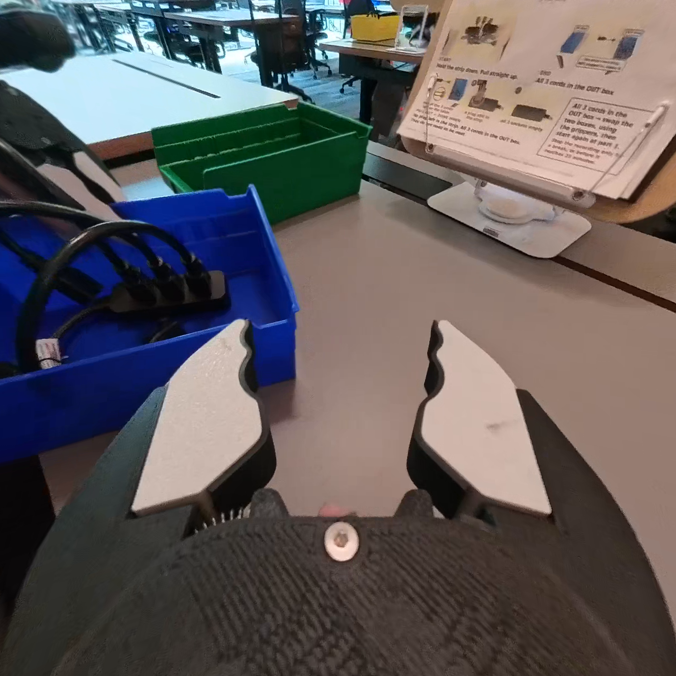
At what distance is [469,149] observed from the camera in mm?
369

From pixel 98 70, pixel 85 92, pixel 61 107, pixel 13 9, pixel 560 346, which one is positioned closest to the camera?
pixel 13 9

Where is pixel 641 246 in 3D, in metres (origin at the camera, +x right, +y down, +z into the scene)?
(0.453, -0.136, 0.429)

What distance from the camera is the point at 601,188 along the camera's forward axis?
301mm

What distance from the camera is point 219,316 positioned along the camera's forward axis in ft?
1.115

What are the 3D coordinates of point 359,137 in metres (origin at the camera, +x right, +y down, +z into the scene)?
(0.038, -0.334, 0.486)

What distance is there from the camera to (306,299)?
0.362 m

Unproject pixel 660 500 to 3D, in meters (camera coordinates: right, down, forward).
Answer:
(0.243, 0.123, 0.217)

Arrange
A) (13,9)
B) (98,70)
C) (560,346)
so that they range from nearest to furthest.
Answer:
1. (13,9)
2. (560,346)
3. (98,70)

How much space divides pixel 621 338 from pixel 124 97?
1.207 m

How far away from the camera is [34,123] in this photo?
263mm

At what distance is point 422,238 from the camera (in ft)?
1.463

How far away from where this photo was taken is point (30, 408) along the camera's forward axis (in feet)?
0.640

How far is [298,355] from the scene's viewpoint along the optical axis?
306mm

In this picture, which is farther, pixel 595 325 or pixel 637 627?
pixel 595 325

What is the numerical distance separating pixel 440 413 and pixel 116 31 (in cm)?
692.8

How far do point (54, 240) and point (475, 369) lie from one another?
40.5 cm

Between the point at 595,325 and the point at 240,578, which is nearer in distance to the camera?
the point at 240,578

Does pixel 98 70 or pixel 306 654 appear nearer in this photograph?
pixel 306 654

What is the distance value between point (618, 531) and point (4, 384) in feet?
0.892

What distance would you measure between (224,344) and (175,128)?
1.805ft

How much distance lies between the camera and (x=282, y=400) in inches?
10.75

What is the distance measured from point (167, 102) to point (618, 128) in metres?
0.967
